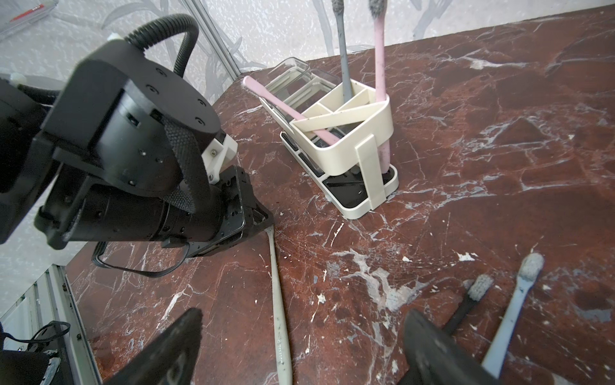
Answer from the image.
In the direction the fingers point, how far is the grey toothbrush at (282, 346) ahead of the jaws in cm?
Answer:
6.5 centimeters
lateral/vertical alignment correction for the grey toothbrush at (282, 346)
Answer in cm.
Answer:
1.8 centimeters to the left, 13.3 centimeters down
